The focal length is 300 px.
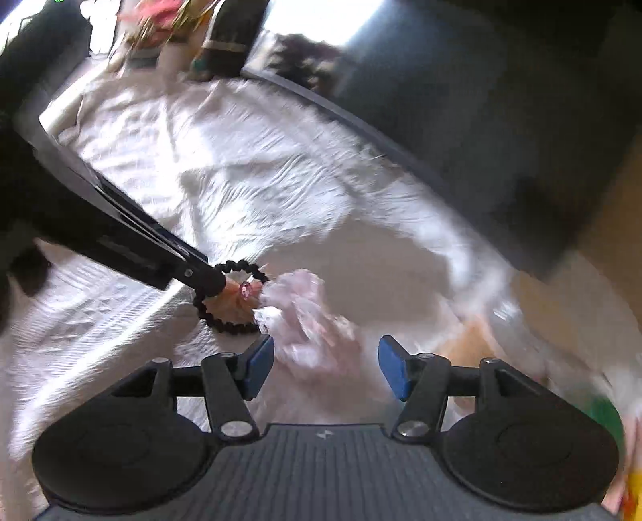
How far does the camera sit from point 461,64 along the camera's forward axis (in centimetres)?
22.8

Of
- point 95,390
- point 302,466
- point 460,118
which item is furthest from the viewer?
point 460,118

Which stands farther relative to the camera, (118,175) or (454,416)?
(118,175)

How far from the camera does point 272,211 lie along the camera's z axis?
0.835 feet

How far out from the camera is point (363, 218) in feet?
0.882

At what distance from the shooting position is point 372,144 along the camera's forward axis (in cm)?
34.3

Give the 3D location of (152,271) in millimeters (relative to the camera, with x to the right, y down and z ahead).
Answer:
(-72, -1, 112)

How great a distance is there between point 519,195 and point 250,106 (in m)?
0.399

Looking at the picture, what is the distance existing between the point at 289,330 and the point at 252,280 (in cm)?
5.4

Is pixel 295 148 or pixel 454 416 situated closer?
pixel 454 416

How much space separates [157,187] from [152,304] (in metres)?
0.162

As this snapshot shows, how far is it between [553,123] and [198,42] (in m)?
0.938

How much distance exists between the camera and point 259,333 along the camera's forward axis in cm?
20.6

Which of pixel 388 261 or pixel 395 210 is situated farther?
pixel 395 210

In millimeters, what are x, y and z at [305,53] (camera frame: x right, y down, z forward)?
(-31, -369, 410)

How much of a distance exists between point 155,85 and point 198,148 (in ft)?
1.156

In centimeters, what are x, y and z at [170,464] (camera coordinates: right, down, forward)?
(-2.7, 3.4, 4.0)

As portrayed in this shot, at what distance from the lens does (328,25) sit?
0.362 m

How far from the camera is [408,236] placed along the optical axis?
0.291 m

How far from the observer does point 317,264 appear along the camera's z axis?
9.68 inches

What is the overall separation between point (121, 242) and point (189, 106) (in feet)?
1.472

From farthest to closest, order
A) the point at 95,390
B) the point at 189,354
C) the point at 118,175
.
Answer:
the point at 118,175 > the point at 189,354 > the point at 95,390

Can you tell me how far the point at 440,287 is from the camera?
292 millimetres
